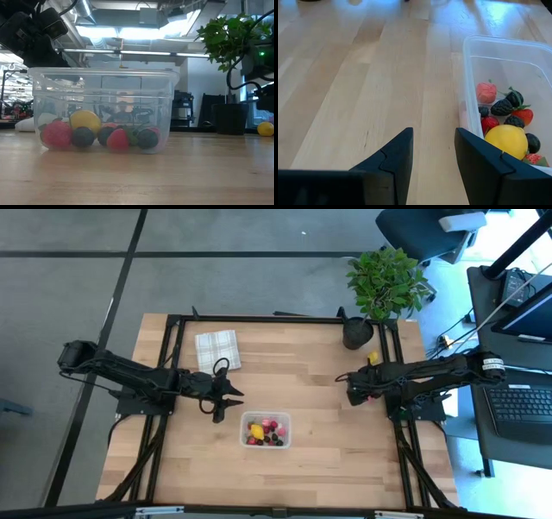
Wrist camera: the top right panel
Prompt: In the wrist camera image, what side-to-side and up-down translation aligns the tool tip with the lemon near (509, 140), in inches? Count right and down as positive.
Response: (4.0, 2.3)

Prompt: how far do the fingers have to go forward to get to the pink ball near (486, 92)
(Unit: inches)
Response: 7.0

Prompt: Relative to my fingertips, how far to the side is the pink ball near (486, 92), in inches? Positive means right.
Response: 4.0

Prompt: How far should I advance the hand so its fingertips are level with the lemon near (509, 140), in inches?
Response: 3.7

